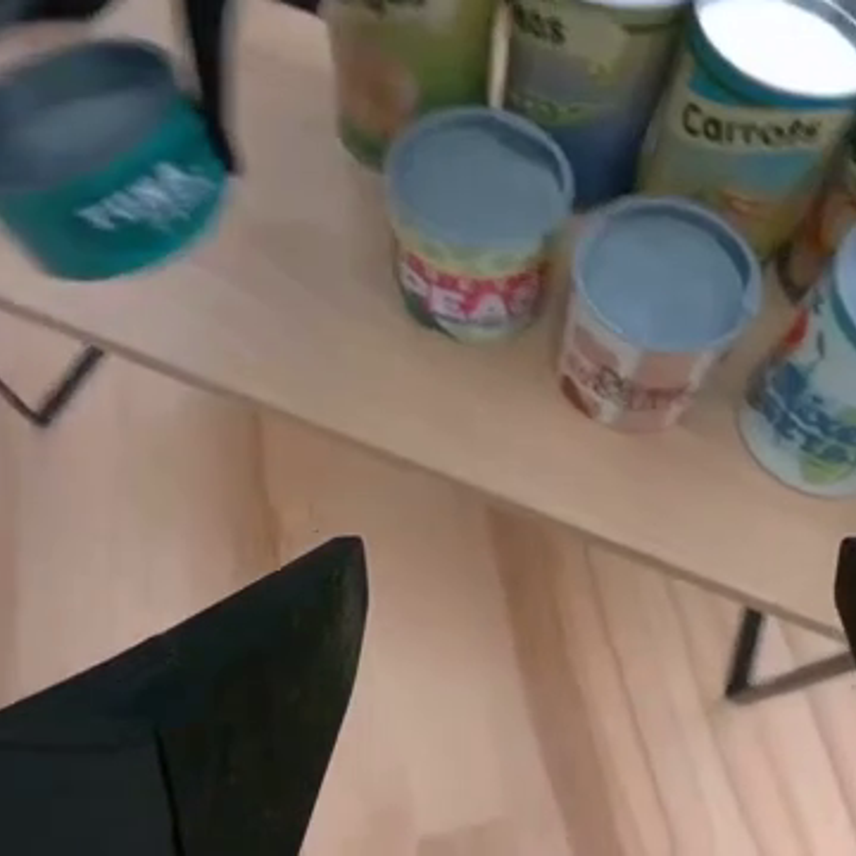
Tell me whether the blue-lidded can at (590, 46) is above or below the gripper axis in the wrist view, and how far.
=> Moving 9 centimeters up aligns it.
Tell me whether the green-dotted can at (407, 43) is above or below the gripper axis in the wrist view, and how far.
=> Moving 9 centimeters up aligns it.
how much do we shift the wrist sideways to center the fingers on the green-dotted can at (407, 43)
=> I'd say 6 centimeters to the left.
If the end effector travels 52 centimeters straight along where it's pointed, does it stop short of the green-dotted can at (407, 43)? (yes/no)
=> no
